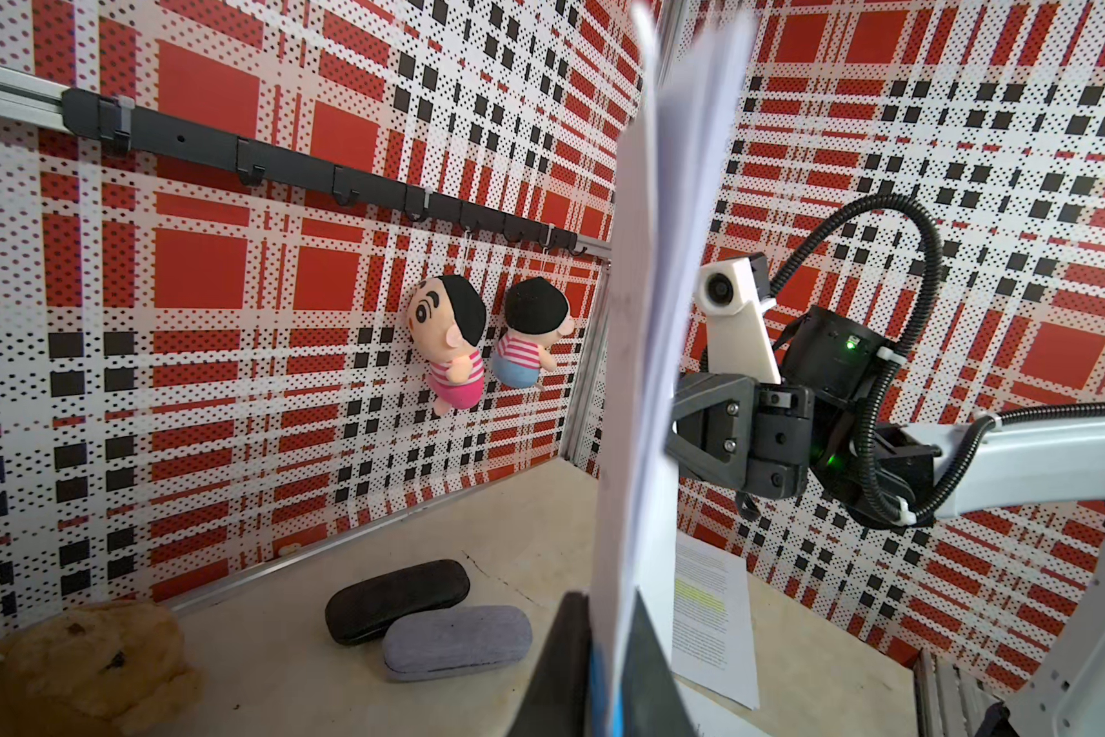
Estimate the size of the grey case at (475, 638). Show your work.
True span ≈ 15.6 cm
Edge pixels: (383, 651), (531, 631)
Span in the image = √((531 − 383)² + (651 − 631)²) = 149 px
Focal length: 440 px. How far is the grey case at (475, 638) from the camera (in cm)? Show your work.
Depth = focal length × true span ÷ span in the image = 440 × 15.6 ÷ 149 = 46.1 cm
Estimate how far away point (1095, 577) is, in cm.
37.4
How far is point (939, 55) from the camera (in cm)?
63.7
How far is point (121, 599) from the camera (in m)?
0.466
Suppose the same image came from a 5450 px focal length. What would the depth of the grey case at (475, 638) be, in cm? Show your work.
Depth = focal length × true span ÷ span in the image = 5450 × 15.6 ÷ 149 = 570.6 cm
